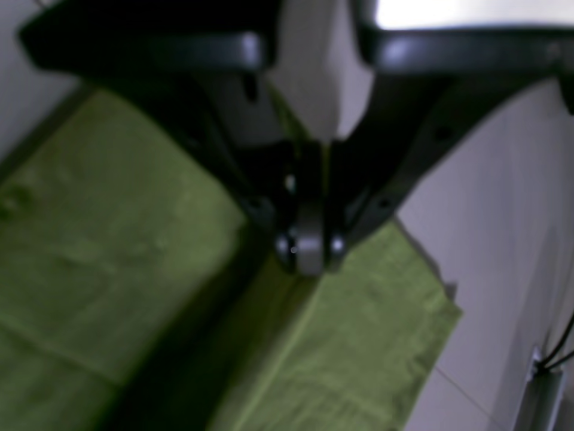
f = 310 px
Can you tell if pixel (x=40, y=90) is more than 13 cm away from the camera? Write 1 for yes and 0 for no.
Answer: 0
please estimate depth for the green fabric near (x=84, y=239)
Roughly is fine.
Answer: That's 10 cm.
How much is the distance from the green fabric near (x=84, y=239) to pixel (x=136, y=123)? Roughly is fine.
Answer: Roughly 4 cm.
How far is pixel (x=163, y=366) from where the picture was taken? Roughly is fine.
Answer: Somewhere near 12 cm.
